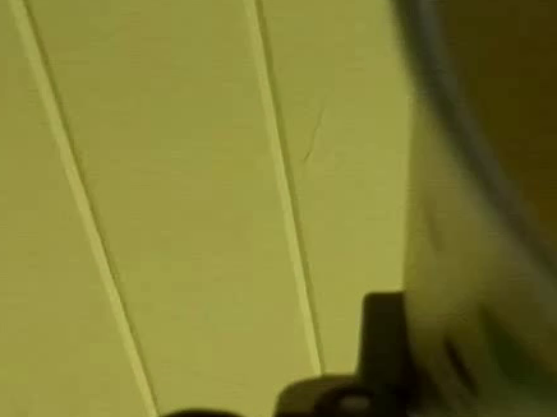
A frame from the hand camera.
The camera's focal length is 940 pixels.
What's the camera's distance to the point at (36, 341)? Approximately 42.9 cm
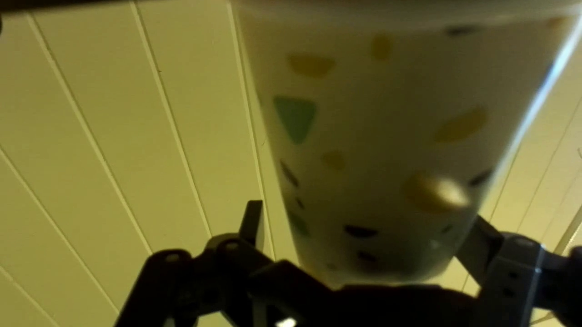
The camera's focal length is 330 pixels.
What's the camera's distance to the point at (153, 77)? Approximately 32.6 cm
